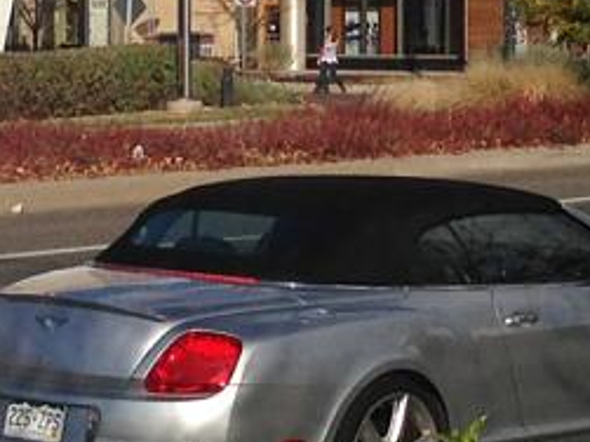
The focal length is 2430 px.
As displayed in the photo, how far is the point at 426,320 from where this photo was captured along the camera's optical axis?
937cm

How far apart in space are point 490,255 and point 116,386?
6.34 feet

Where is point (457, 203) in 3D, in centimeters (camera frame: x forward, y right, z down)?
(1007, 67, -7)

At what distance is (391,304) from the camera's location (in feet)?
30.7

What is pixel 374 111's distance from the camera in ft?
115

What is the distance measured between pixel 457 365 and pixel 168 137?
70.9 feet

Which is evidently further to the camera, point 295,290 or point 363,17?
point 363,17

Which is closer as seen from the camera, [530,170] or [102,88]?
[530,170]

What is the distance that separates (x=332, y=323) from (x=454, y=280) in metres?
0.89

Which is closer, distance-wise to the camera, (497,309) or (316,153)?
(497,309)

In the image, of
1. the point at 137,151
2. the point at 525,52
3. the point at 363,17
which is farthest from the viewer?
the point at 363,17

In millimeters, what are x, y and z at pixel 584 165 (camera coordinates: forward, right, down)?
(31749, 3782, -723)

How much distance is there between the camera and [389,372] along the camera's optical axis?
29.9 ft

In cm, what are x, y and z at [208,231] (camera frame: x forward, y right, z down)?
(995, -36, 4)

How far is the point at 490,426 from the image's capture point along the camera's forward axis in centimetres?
966

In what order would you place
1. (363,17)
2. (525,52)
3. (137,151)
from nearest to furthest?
(137,151)
(525,52)
(363,17)

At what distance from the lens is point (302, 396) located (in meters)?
8.83

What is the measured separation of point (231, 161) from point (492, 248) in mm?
19975

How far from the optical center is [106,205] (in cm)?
2632

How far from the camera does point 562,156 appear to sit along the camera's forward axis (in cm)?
3232

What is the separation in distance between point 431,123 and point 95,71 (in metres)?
9.99

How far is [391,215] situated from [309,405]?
3.98 feet

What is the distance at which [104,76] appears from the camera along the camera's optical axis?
1659 inches
